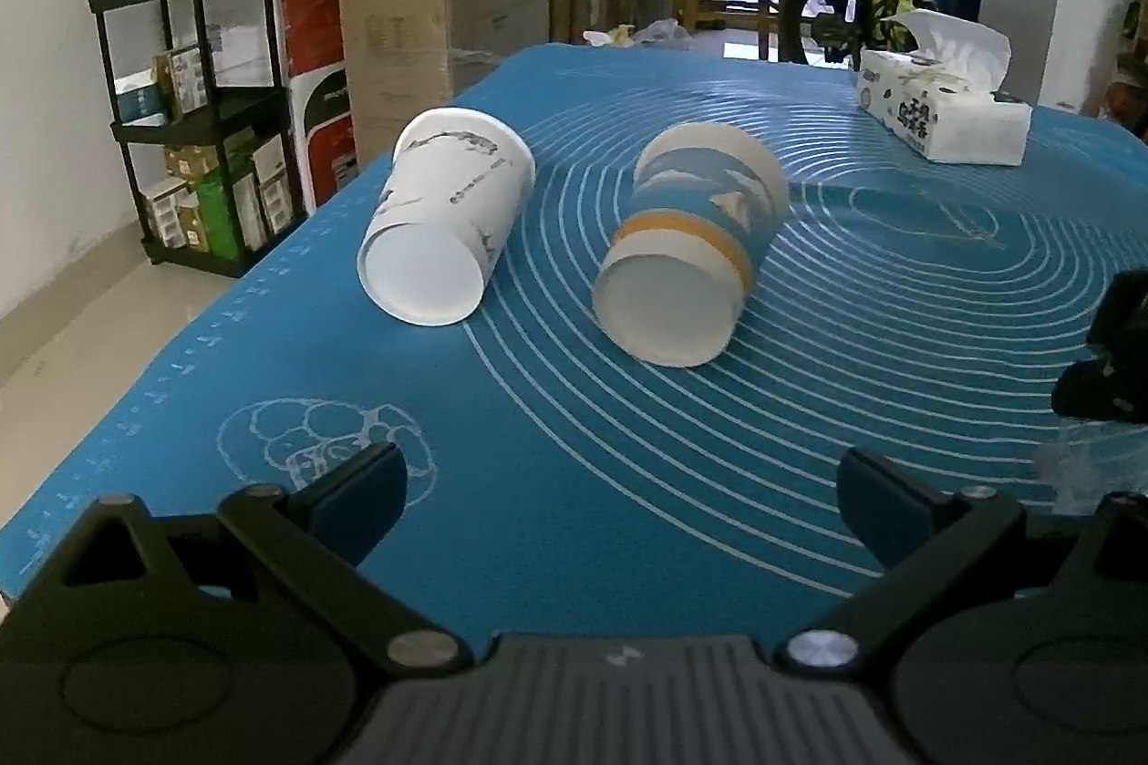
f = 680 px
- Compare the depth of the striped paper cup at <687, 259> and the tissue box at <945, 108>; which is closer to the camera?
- The striped paper cup
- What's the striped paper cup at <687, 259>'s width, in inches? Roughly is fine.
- Approximately 2 in
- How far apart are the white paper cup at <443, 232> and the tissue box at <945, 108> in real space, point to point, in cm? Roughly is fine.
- Approximately 35 cm
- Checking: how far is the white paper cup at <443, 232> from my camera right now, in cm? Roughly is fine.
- Approximately 24 cm
